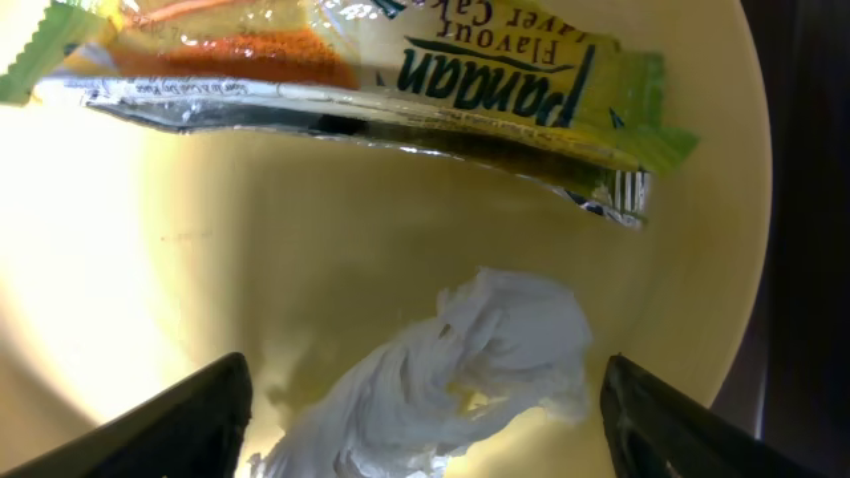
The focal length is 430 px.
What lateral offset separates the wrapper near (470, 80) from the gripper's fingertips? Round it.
1 centimeter right or so.

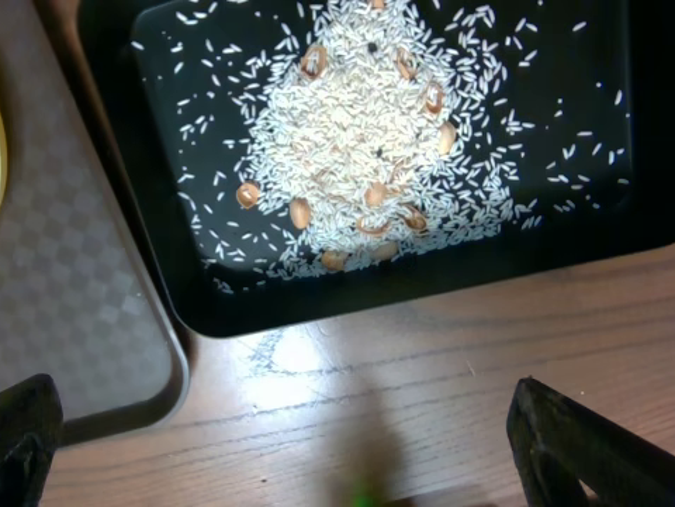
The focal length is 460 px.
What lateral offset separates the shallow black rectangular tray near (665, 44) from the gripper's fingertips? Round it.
18 centimeters right or so.

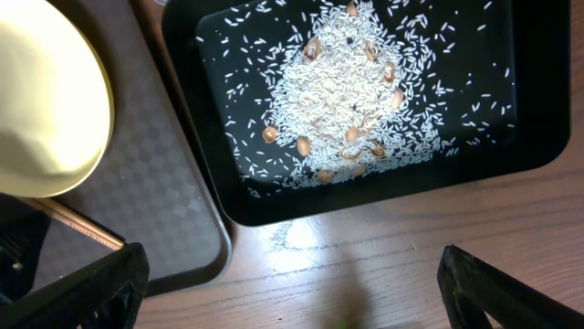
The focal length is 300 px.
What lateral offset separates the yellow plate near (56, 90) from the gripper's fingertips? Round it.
21 centimeters left or so.

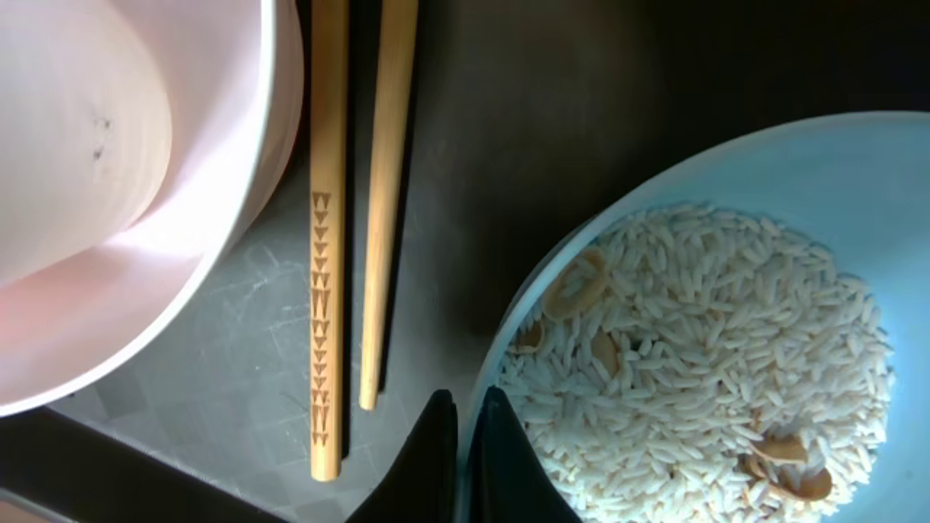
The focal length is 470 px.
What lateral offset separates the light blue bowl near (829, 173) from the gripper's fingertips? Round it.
7 centimeters right or so.

